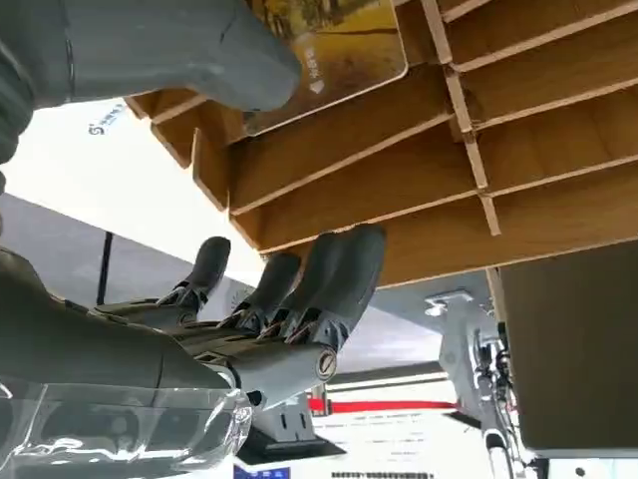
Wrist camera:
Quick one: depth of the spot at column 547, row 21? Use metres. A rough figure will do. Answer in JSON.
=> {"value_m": 0.13}
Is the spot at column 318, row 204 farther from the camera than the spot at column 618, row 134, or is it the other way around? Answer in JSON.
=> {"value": "spot at column 318, row 204"}
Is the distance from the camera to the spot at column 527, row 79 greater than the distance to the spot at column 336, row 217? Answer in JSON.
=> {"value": false}
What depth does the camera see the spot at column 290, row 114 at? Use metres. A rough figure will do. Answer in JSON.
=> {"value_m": 0.13}
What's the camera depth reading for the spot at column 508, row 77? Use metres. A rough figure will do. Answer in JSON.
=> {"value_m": 0.15}
